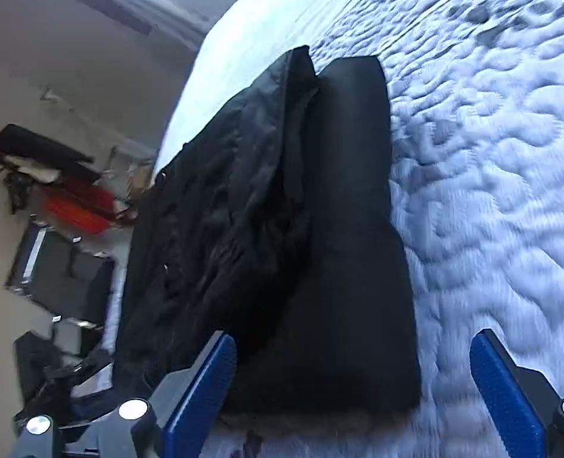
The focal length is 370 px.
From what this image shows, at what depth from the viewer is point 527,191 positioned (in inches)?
4.87

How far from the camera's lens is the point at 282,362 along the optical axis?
15.2cm

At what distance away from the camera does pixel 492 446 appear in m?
0.10

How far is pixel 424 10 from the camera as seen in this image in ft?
0.85

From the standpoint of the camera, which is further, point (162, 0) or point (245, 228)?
point (162, 0)

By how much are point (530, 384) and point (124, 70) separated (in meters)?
2.65

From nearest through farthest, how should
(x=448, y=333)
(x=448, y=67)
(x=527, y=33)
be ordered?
(x=448, y=333) < (x=527, y=33) < (x=448, y=67)

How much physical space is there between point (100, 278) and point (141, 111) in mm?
1259

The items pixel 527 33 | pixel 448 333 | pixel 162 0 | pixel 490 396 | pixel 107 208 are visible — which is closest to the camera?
pixel 490 396

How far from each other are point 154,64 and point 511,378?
8.290 feet

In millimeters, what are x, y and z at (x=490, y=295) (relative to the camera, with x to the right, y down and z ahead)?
(78, 25, 120)

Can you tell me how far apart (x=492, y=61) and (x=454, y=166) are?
0.251 feet

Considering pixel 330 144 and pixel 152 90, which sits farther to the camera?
pixel 152 90

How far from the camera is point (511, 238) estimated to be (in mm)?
122

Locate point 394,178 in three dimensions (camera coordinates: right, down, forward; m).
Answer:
(0.064, -0.029, 0.201)

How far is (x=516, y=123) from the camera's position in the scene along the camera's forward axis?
0.14 metres

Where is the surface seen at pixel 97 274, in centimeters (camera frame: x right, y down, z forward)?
(-107.4, 25.0, 190.8)

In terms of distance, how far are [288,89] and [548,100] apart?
0.13 metres

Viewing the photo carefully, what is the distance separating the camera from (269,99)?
0.627 feet

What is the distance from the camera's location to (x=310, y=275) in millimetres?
152

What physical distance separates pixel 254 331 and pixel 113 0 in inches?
86.73

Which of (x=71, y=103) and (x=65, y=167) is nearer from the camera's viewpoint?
(x=65, y=167)

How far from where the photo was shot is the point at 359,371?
122mm
